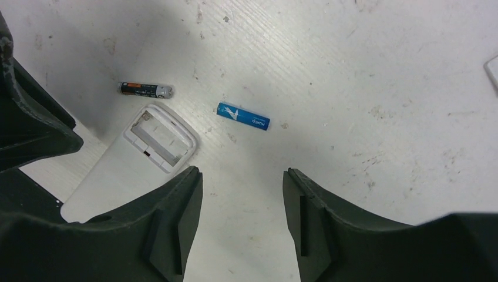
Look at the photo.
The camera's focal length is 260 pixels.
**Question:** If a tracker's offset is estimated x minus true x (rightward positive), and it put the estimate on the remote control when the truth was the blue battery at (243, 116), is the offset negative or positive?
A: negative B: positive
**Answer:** A

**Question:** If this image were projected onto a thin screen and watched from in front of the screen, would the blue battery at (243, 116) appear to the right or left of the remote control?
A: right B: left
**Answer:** A

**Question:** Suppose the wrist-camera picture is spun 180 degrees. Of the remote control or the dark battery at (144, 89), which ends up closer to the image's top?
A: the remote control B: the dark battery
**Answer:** A

